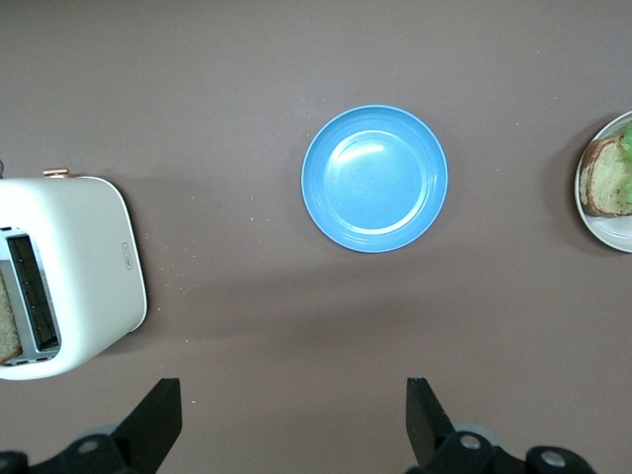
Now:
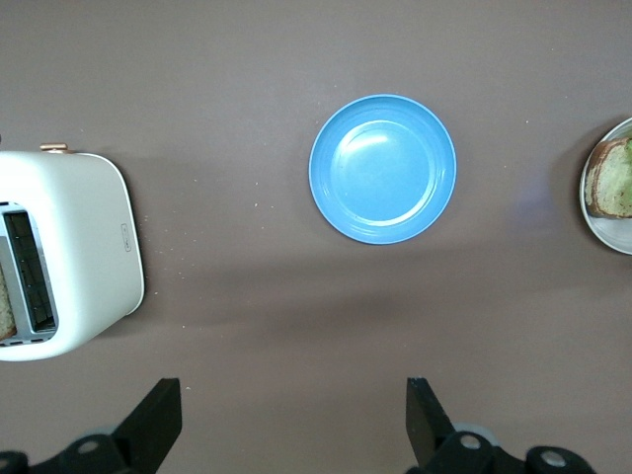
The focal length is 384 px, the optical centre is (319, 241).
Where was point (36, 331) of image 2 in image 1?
[40, 350]
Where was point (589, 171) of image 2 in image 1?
[582, 170]
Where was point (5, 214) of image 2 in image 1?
[8, 239]
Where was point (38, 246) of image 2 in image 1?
[39, 268]
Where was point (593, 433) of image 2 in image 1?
[606, 436]
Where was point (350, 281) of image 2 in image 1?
[348, 291]
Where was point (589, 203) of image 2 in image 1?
[584, 203]
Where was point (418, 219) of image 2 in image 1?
[412, 226]
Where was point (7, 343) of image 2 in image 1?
[13, 362]
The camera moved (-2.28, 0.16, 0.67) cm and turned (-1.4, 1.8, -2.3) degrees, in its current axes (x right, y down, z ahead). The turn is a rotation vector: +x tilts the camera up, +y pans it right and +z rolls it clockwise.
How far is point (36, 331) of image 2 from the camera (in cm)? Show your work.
Same point in image 1: (40, 350)
Lens distortion: small
Without the rotation = (40, 350) rotated by (1.4, -1.8, 2.3) degrees = (19, 331)
Parallax in x = 19 - 36 = -17 px
Pixels from centre = 19 - 319 = -300 px
Depth = (focal length · move right - pixels from centre · move ahead) / parallax = (384 · (-2.28) - (-300) · 0.67) / (-17) = (-875.52 - (-201)) / (-17) = -674.52 / (-17) = 39.7 cm
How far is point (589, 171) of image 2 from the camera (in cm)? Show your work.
Same point in image 1: (582, 170)
Lens distortion: small
Without the rotation = (582, 170) rotated by (1.4, -1.8, 2.3) degrees = (569, 172)
Parallax in x = 569 - 589 = -20 px
Pixels from centre = 569 - 319 = 250 px
Depth = (focal length · move right - pixels from centre · move ahead) / parallax = (384 · (-2.28) - 250 · 0.67) / (-20) = (-875.52 - 167.5) / (-20) = -1043.02 / (-20) = 52.2 cm
